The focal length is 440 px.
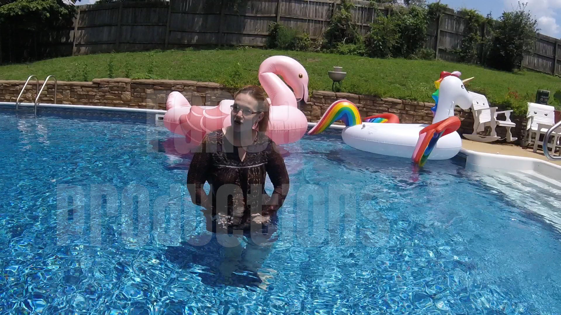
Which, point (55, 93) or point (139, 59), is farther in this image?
point (139, 59)

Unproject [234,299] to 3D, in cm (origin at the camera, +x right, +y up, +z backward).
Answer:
(-28, -86, -268)

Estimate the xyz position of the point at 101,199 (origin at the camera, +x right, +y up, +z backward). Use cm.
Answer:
(-175, -41, -434)

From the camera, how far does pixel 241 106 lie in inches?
98.7

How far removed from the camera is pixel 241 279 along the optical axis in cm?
289

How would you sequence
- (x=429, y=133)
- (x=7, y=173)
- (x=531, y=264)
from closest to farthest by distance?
(x=531, y=264)
(x=7, y=173)
(x=429, y=133)

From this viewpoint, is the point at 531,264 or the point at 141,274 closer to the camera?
the point at 141,274

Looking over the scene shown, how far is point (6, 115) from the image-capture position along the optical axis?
9.37m

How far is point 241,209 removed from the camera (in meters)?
2.66

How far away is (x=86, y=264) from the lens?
9.68 ft

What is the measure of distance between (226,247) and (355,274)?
3.07 ft

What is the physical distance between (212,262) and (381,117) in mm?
5009

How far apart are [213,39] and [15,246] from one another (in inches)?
554

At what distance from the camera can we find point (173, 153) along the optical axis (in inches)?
258

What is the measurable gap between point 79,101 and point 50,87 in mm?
878

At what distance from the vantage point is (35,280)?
2.71 metres

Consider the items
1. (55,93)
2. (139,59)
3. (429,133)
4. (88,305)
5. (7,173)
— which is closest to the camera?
(88,305)

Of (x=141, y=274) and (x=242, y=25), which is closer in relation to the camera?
(x=141, y=274)

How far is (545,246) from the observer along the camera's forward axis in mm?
3848

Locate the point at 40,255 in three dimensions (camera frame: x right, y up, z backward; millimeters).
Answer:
(-1653, -678, -3041)

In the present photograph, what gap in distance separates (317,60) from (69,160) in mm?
9295

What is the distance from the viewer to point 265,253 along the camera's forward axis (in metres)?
3.23

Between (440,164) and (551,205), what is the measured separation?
2.08m
